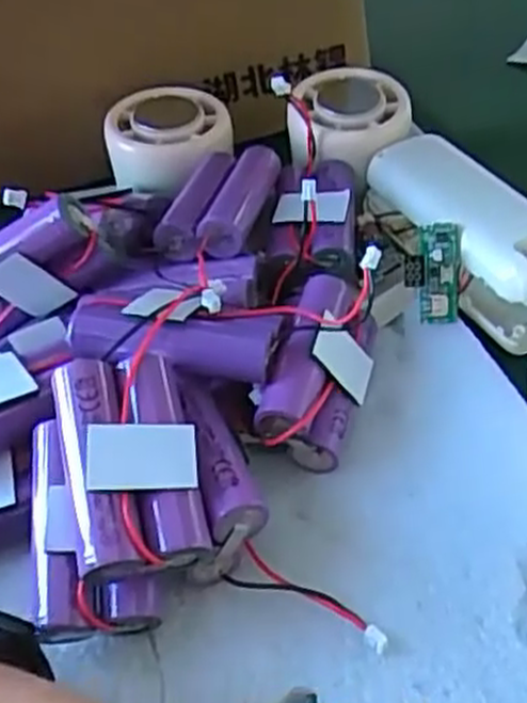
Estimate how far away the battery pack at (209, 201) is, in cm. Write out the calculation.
Opposite edges: (248, 147), (190, 258)
True span ≈ 5.1 cm
Apparent span = √((248 - 190)² + (258 - 147)²) = 125 px
Focal length ≈ 850 px
Depth = focal length × true span / apparent span = 850 × 5.1 / 125 = 34.7 cm
